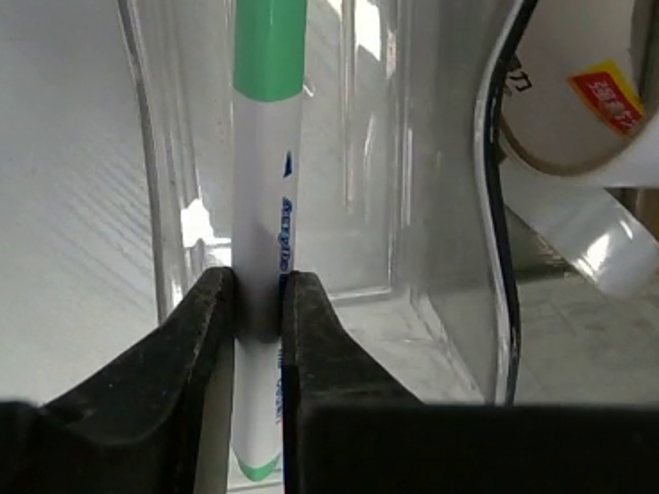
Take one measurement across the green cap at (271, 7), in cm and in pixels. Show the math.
Physical span ≈ 1.2 cm
Endpoints: (236, 5), (305, 9)
Span in the image = sqrt((305 - 236)^2 + (9 - 5)^2) = 69 px
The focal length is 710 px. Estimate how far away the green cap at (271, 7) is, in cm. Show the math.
Depth = focal length * physical span / span in the image = 710 * 1.2 / 69 = 12.3 cm
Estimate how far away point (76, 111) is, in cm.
19.0
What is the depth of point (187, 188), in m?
0.20
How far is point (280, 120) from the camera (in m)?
0.13
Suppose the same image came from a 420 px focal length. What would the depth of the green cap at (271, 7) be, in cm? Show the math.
Depth = focal length * physical span / span in the image = 420 * 1.2 / 69 = 7.3 cm
